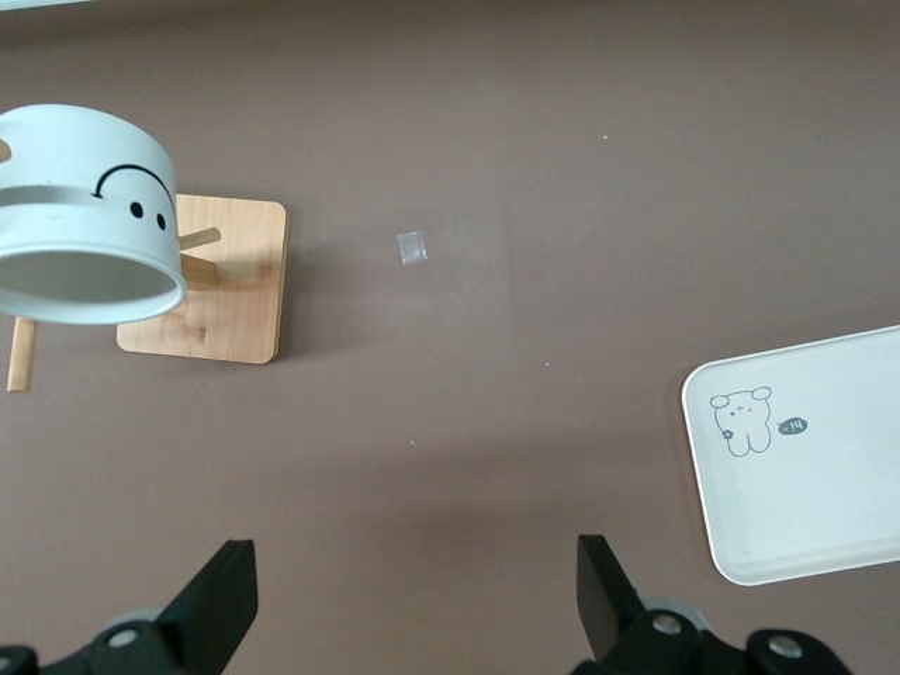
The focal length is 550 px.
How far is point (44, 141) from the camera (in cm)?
25.8
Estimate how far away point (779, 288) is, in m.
0.522
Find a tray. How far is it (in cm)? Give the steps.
Location: (795, 425)
Opposite edges: (788, 347), (826, 572)
Span in the image = √((826 - 788)² + (572 - 347)²) = 228 px
Actual span ≈ 21.8 cm
Depth = focal length · actual span / span in the image = 550 · 21.8 / 228 = 52.6 cm
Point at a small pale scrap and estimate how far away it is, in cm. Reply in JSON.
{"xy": [411, 242], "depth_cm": 53.8}
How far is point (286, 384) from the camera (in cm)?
54.4
